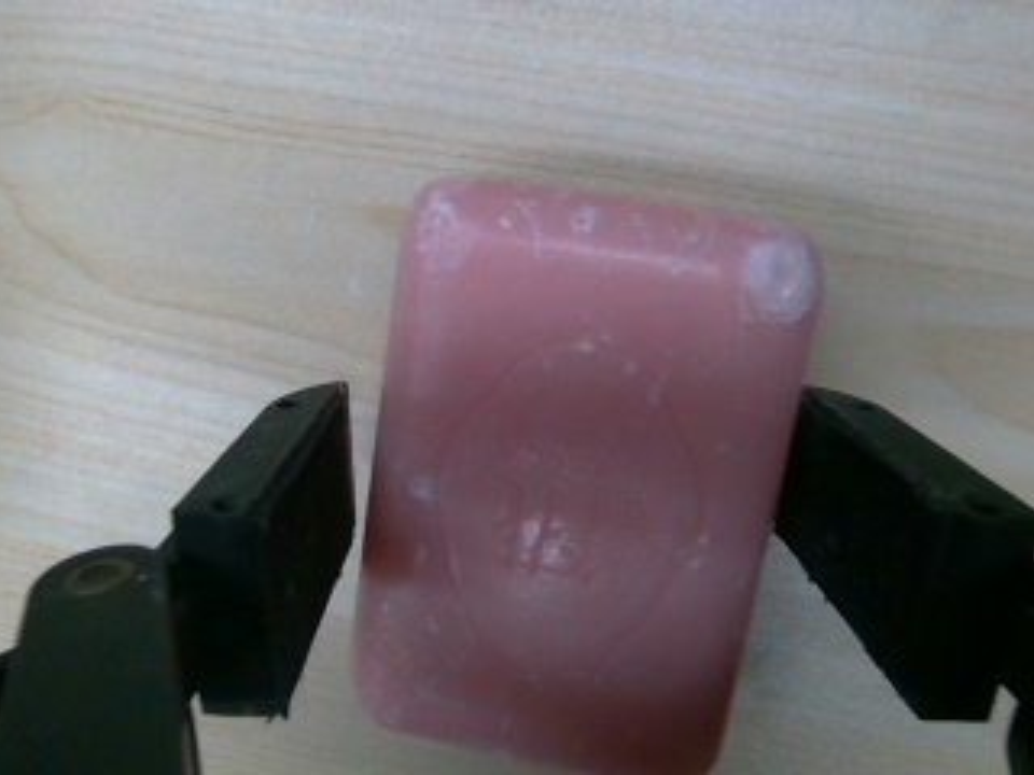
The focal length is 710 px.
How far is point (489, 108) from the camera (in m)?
0.110
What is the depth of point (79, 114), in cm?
11.8
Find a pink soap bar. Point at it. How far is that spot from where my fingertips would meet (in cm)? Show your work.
Where the fingertips would meet: at (558, 428), depth ≈ 11.2 cm
Pink soap bar: at (602, 318), depth ≈ 7.3 cm
Forward = object depth − fingertip depth = 7.3 − 11.2 = -3.9 cm
Right of the fingertips ≈ 0.2 cm
Down from the fingertips ≈ -1.4 cm
Straight-line distance = √(forward² + right² + down²) = √((-3.9)² + 0.2² + (-1.4)²) = 4.1 cm
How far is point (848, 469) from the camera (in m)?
0.077
